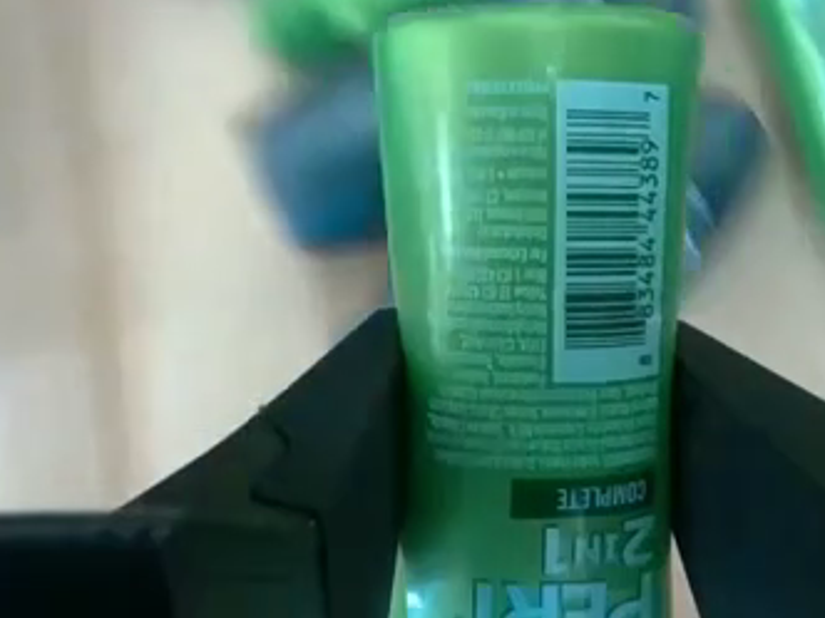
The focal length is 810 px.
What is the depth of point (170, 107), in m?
0.212
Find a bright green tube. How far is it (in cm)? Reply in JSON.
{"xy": [537, 179], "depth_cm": 7.8}
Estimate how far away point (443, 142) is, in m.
0.081
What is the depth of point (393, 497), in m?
0.086
